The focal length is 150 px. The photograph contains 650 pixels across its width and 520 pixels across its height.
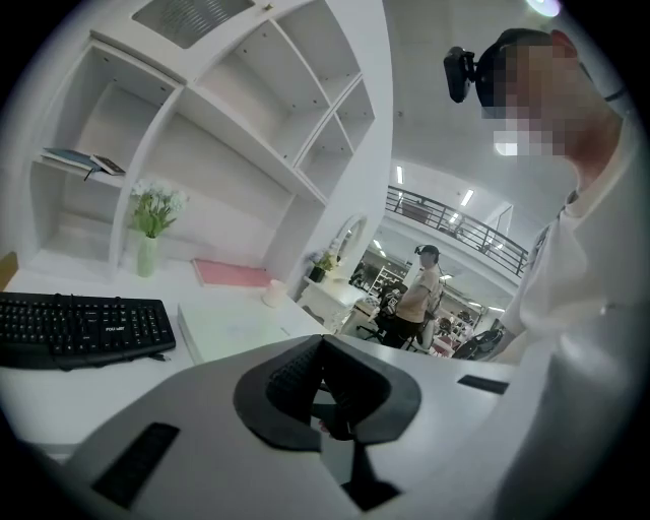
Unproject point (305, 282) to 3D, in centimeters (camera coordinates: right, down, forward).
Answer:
(-14.6, 19.4, 134.9)

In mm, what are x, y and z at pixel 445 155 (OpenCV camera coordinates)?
(3491, -2977, 3119)

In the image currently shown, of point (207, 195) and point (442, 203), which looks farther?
point (442, 203)

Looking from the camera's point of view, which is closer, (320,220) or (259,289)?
(259,289)

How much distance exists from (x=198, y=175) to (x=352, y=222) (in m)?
1.34

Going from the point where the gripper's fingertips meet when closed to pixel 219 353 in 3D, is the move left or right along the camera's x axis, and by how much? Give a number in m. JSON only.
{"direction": "left", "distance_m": 0.191}

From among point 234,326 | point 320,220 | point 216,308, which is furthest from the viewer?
point 320,220

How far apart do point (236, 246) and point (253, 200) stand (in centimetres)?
23.9

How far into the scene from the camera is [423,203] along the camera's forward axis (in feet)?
12.74

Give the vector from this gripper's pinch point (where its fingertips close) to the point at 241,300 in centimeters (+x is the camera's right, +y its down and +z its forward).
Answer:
(-30.2, 9.0, 40.5)

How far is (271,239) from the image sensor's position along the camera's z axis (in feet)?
2.84

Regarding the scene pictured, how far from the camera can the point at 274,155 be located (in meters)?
0.41

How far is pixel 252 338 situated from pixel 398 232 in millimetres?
4579

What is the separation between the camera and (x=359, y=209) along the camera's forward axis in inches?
62.27

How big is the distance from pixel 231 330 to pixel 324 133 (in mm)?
859

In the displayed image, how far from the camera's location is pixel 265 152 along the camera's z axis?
40.9 centimetres

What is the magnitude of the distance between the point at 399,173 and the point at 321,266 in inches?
184.28

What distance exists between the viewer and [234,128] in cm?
30.7

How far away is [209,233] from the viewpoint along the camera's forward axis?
0.57 m

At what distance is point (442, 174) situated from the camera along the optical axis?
3463mm

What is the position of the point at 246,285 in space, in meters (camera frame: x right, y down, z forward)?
(-0.320, 0.106, 0.610)

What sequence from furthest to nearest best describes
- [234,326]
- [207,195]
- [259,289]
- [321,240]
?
[321,240], [259,289], [207,195], [234,326]

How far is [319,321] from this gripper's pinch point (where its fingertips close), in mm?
1227

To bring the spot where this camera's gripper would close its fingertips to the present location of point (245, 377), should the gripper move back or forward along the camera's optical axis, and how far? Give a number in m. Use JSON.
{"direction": "back", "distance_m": 0.055}

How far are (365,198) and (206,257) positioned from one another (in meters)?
1.54

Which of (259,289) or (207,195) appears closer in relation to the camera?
(207,195)

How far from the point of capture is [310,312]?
130.0cm
